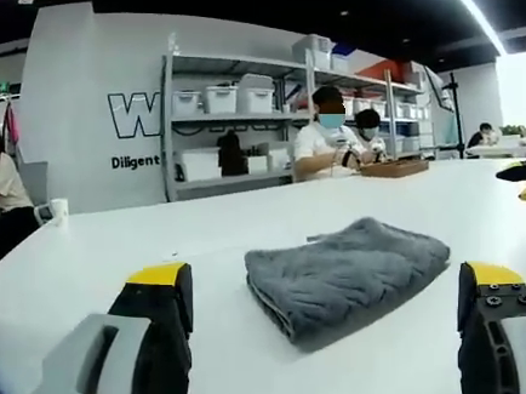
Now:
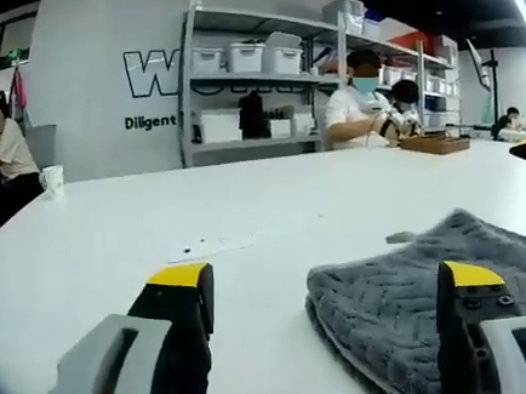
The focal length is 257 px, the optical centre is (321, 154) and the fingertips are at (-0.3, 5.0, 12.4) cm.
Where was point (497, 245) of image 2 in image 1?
[389, 239]
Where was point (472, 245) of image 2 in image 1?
[368, 240]
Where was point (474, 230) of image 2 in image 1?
[373, 230]
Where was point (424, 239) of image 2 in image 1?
[332, 236]
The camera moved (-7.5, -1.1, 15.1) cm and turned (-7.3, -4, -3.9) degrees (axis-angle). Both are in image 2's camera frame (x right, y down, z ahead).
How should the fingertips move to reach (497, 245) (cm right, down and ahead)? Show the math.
In image 1: (389, 239)
Lens distortion: too large to triangulate
Depth: about 22.4 cm
Right of the camera: about 19.6 cm
Down from the camera: about 10.2 cm
Offset = (right, down, depth) - fingertips = (19.6, 10.2, 22.4) - (-0.3, 5.0, 12.4) = (19.9, 5.2, 10.0) cm
Between the fingers? no
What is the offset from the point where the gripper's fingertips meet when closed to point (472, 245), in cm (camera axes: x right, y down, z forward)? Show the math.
In image 1: (368, 240)
Lens distortion: too large to triangulate
Depth: about 23.8 cm
Right of the camera: about 16.8 cm
Down from the camera: about 10.2 cm
Offset = (right, down, depth) - fingertips = (16.8, 10.2, 23.8) - (-0.3, 5.0, 12.4) = (17.1, 5.2, 11.4) cm
Between the fingers? no
